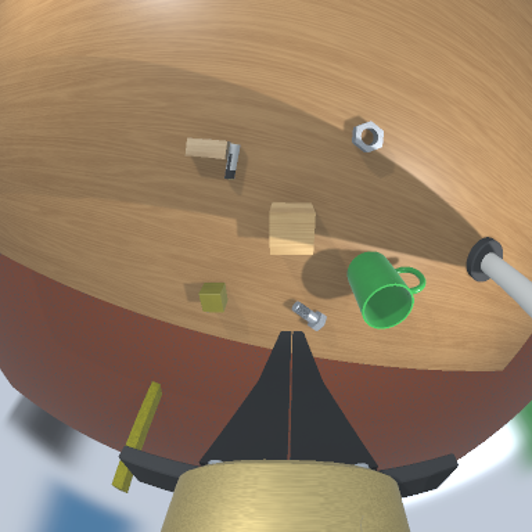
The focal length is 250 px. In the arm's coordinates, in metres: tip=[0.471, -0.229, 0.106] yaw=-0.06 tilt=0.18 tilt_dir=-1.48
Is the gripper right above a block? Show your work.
Block: at (291, 229)
Where the gripper would land: (290, 231)
Offset right in the picture ≈ 0.002 m
Offset up in the picture ≈ 0.002 m
Picture right, in the arm's axes = (cos(yaw), sin(yaw)) = (cos(-0.06), sin(-0.06)) = (0.998, -0.060)
Picture up, in the arm's axes = (-sin(yaw), cos(yaw)) = (0.060, 0.998)
Move = offset right · picture right + offset up · picture up = 0.002 · (0.998, -0.060) + 0.002 · (0.060, 0.998) = (0.002, 0.002) m
Goal = tip + move = (0.471, -0.229) + (0.002, 0.002) = (0.473, -0.227) m
Distance to move = √(0.002² + 0.002²) = 0.003 m
Lined up (within 0.02 m)? 0.003 < 0.02, so yes
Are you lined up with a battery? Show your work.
Battery: at (232, 161)
Where the gripper would land: (290, 231)
Offset right in the picture ≈ -0.078 m
Offset up in the picture ≈ 0.086 m
Picture right, in the arm's axes = (cos(yaw), sin(yaw)) = (cos(-0.06), sin(-0.06)) = (0.998, -0.060)
Picture up, in the arm's axes = (-sin(yaw), cos(yaw)) = (0.060, 0.998)
Move = offset right · picture right + offset up · picture up = -0.078 · (0.998, -0.060) + 0.086 · (0.060, 0.998) = (-0.073, 0.091) m
Goal = tip + move = (0.471, -0.229) + (-0.073, 0.091) = (0.398, -0.138) m
Distance to move = √((-0.073)² + 0.091²) = 0.117 m
Lined up (within 0.02 m)? 0.117 ≥ 0.02, so no
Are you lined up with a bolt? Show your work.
Bolt: at (313, 319)
Where the gripper would land: (290, 231)
Offset right in the picture ≈ 0.042 m
Offset up in the picture ≈ -0.167 m
Picture right, in the arm's axes = (cos(yaw), sin(yaw)) = (cos(-0.06), sin(-0.06)) = (0.998, -0.060)
Picture up, in the arm's axes = (-sin(yaw), cos(yaw)) = (0.060, 0.998)
Move = offset right · picture right + offset up · picture up = 0.042 · (0.998, -0.060) + (-0.167) · (0.060, 0.998) = (0.032, -0.169) m
Goal = tip + move = (0.471, -0.229) + (0.032, -0.169) = (0.503, -0.398) m
Distance to move = √(0.032² + (-0.169)²) = 0.172 m
Lined up (within 0.02 m)? 0.172 ≥ 0.02, so no
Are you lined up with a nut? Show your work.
Nut: at (376, 135)
Where the gripper would land: (290, 231)
Offset right in the picture ≈ 0.117 m
Offset up in the picture ≈ 0.128 m
Picture right, in the arm's axes = (cos(yaw), sin(yaw)) = (cos(-0.06), sin(-0.06)) = (0.998, -0.060)
Picture up, in the arm's axes = (-sin(yaw), cos(yaw)) = (0.060, 0.998)
Move = offset right · picture right + offset up · picture up = 0.117 · (0.998, -0.060) + 0.128 · (0.060, 0.998) = (0.124, 0.121) m
Goal = tip + move = (0.471, -0.229) + (0.124, 0.121) = (0.595, -0.108) m
Distance to move = √(0.124² + 0.121²) = 0.173 m
Lined up (within 0.02 m)? 0.173 ≥ 0.02, so no
